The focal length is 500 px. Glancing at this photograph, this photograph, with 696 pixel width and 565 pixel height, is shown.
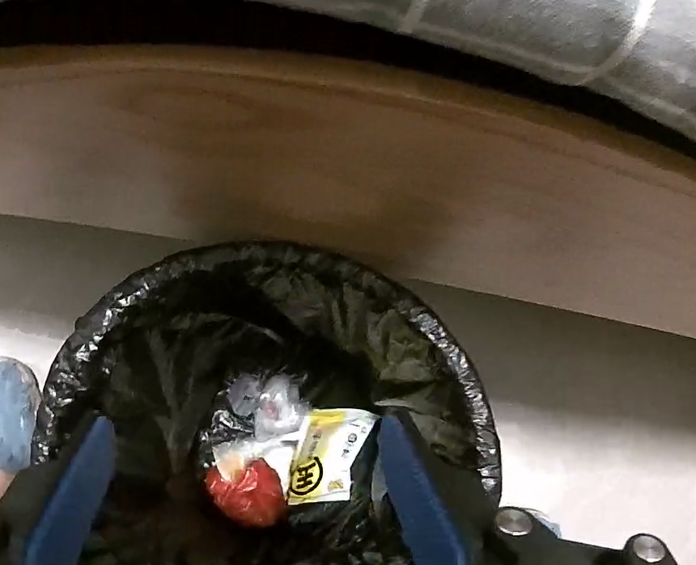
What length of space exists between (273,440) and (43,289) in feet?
1.118

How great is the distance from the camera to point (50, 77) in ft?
0.506

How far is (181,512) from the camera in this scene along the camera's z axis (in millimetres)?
386

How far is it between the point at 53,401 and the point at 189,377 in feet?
0.462

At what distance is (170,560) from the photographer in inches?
12.70

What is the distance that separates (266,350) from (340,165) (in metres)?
0.284

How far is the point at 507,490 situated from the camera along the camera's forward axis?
516mm

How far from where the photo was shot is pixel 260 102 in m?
0.167

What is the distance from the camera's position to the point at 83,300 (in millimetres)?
531

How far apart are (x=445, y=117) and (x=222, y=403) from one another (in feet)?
1.289

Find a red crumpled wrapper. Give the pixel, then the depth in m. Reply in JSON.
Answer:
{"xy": [244, 495], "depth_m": 0.447}

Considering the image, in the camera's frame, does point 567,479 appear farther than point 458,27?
Yes

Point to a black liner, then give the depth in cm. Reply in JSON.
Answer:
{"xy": [109, 329], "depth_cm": 26.5}

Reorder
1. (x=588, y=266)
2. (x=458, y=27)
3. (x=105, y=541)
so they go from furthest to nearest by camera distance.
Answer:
1. (x=105, y=541)
2. (x=588, y=266)
3. (x=458, y=27)

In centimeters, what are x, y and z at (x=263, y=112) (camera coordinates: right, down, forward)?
(-2.9, -6.2, 17.3)

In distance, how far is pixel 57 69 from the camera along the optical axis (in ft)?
0.495

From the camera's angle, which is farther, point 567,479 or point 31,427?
point 567,479

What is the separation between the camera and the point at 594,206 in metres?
0.194

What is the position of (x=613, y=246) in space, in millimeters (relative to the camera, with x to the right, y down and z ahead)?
(132, -18, 221)
